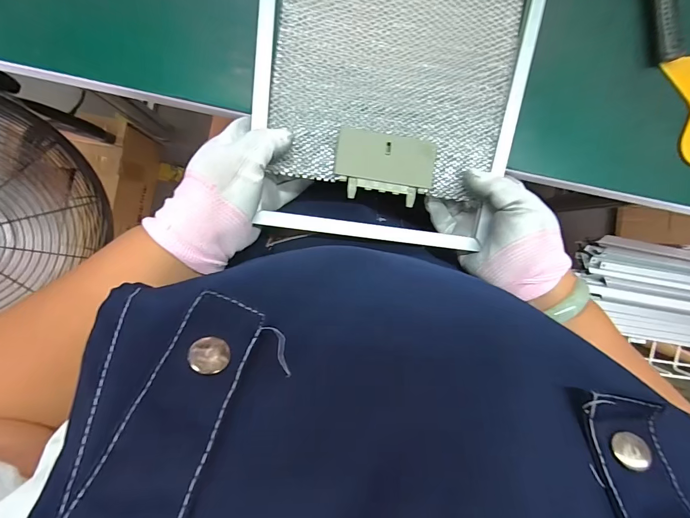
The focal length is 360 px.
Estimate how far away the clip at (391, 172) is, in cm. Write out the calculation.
Edge pixels: (334, 160), (433, 176)
Physical span ~ 8.6 cm
Span in pixels = sqrt((433 - 334)**2 + (176 - 160)**2) = 100 px
Distance = focal length * physical span / span in pixels = 360 * 8.6 / 100 = 31.0 cm
